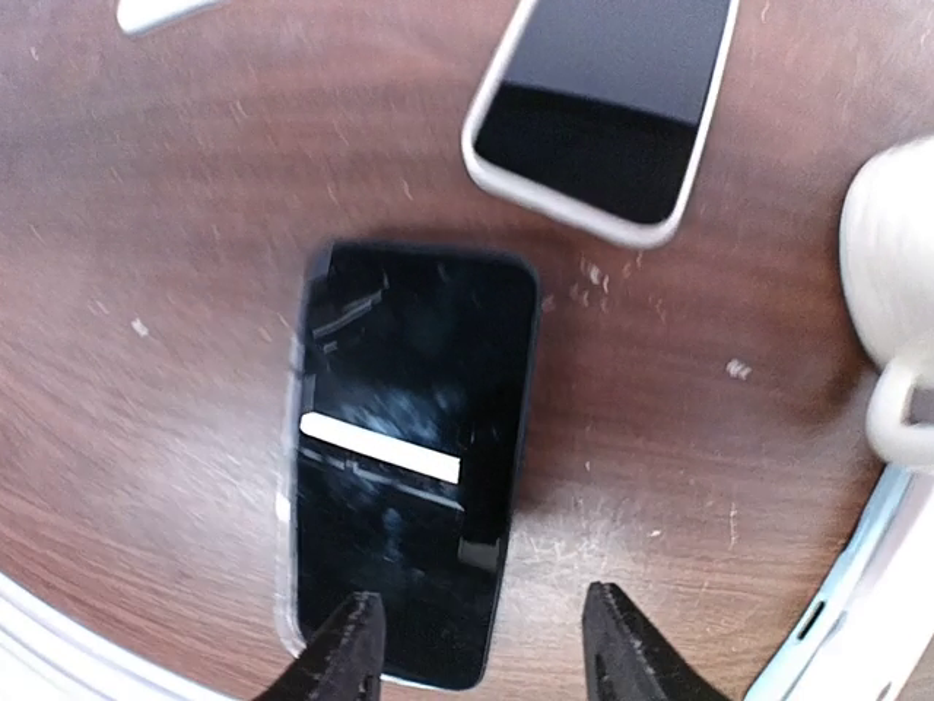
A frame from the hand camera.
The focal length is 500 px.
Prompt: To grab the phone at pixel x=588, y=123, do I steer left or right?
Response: right

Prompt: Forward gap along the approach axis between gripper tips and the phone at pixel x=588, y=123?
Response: 10.4 cm

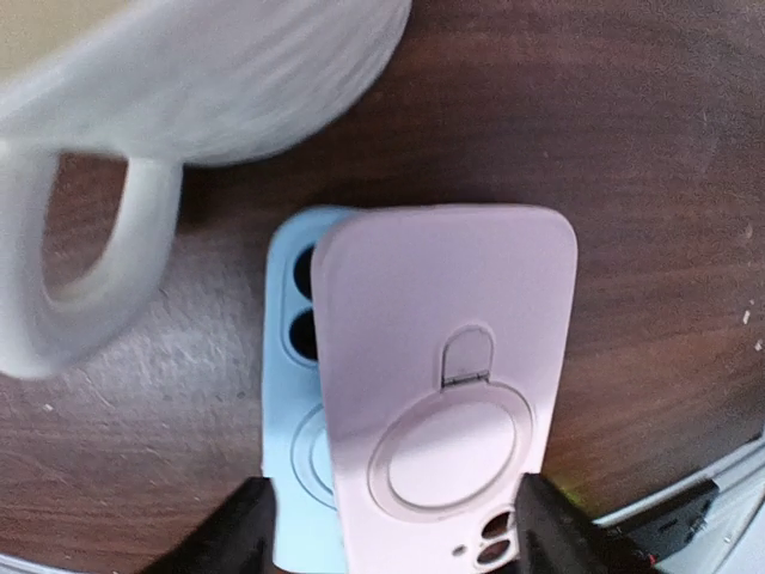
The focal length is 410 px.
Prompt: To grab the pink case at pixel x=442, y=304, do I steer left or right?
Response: right

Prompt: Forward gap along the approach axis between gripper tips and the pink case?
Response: 3.0 cm

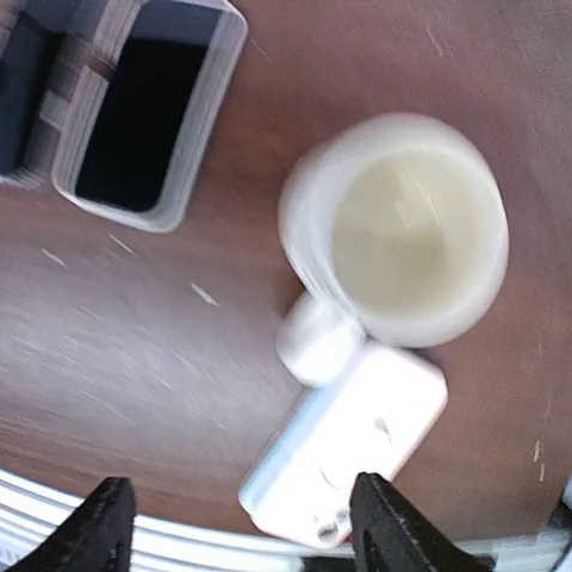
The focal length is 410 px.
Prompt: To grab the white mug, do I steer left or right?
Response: right

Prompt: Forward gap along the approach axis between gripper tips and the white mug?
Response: 11.1 cm

